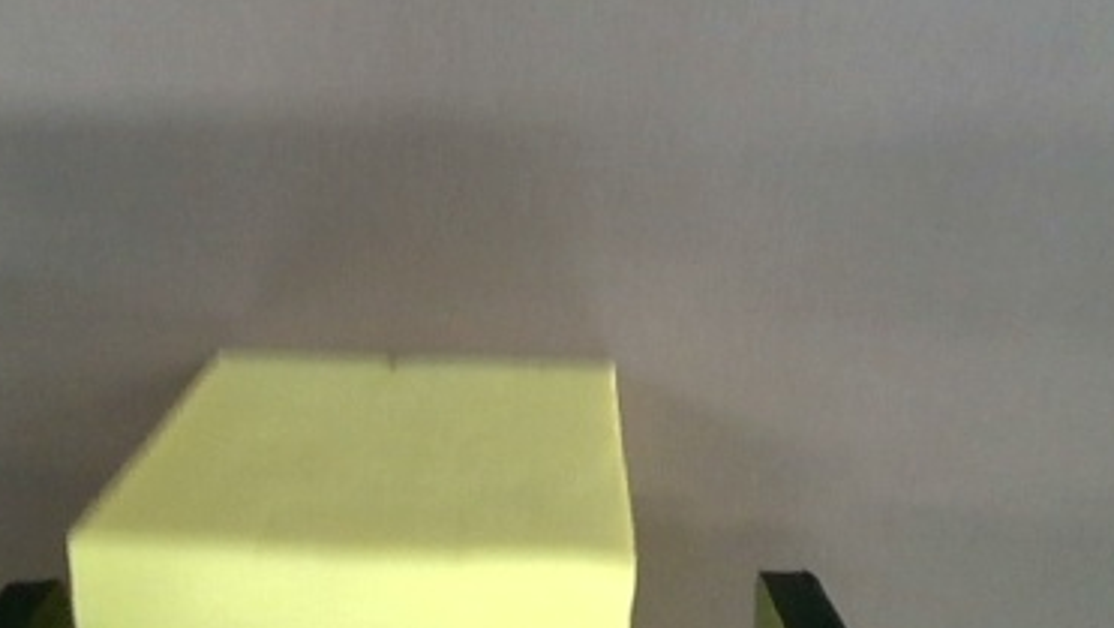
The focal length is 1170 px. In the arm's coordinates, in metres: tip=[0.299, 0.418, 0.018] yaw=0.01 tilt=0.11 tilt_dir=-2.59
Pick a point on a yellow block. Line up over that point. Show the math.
Yellow block: pixel (367, 602)
Where the gripper would land: (414, 596)
Gap right in the picture ~ 0.002 m
Gap up in the picture ~ 0.024 m
Picture right, in the arm's axes = (cos(yaw), sin(yaw)) = (cos(0.01), sin(0.01)) = (1.000, 0.010)
Picture up, in the arm's axes = (-sin(yaw), cos(yaw)) = (-0.010, 1.000)
Move = gap right * picture right + gap up * picture up = 0.002 * (1.000, 0.010) + 0.024 * (-0.010, 1.000) = (0.002, 0.024) m
Target = tip + move = (0.299, 0.418) + (0.002, 0.024) = (0.301, 0.442) m
Distance to move = sqrt(0.002**2 + 0.024**2) = 0.024 m
Lined up before moving (within 0.02 m)? 0.024 >= 0.02, so no
